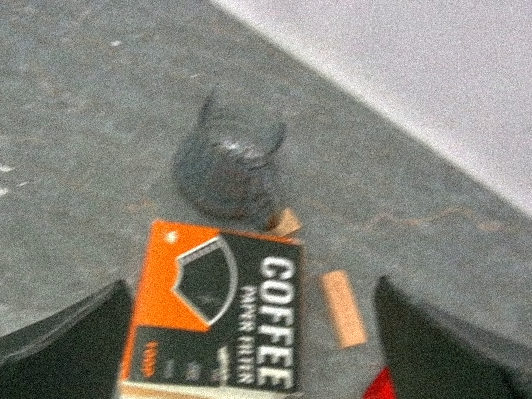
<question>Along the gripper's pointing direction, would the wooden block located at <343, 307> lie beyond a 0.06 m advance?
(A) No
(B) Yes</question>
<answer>(B)</answer>
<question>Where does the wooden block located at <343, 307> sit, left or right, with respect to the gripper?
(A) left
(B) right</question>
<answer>(B)</answer>
